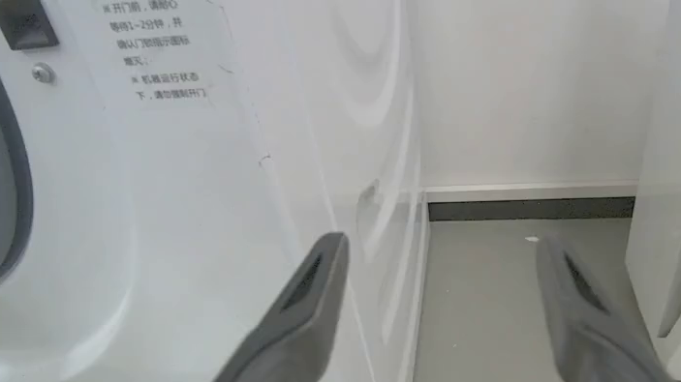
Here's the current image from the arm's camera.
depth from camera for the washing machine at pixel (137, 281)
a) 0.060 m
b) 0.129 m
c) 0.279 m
c

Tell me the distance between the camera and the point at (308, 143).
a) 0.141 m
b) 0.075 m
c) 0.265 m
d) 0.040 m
c

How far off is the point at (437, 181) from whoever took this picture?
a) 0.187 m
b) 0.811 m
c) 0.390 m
b

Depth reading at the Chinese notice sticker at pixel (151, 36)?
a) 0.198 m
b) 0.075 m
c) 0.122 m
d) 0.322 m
a

